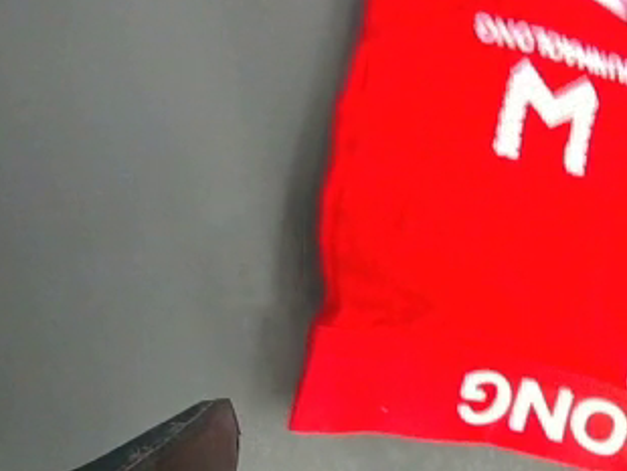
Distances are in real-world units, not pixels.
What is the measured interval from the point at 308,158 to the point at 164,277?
5.9 centimetres

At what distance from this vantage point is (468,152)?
26.2 cm

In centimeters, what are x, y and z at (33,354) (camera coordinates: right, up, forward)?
(-8.1, -3.6, 24.6)

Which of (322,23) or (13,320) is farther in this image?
(322,23)

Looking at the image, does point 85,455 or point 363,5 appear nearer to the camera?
point 85,455

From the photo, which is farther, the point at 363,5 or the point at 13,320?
the point at 363,5

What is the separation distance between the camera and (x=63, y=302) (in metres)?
0.248

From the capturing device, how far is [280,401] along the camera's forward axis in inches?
10.26

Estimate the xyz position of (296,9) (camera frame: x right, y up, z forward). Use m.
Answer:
(-0.004, 0.072, 0.264)

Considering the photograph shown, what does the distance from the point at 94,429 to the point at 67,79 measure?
0.104 m

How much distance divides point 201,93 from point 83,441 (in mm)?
112

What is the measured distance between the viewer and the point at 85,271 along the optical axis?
249 millimetres

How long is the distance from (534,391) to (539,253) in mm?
49

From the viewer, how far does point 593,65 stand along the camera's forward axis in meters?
0.270

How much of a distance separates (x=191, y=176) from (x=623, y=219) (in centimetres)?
15.1

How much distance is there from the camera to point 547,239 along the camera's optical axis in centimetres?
26.9

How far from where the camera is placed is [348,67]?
10.44 inches

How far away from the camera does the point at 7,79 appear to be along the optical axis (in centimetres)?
24.6

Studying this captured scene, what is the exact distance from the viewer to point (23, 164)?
246 mm

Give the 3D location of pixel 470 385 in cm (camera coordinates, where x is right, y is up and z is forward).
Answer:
(5.3, -5.1, 26.3)

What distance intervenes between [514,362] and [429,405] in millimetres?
35
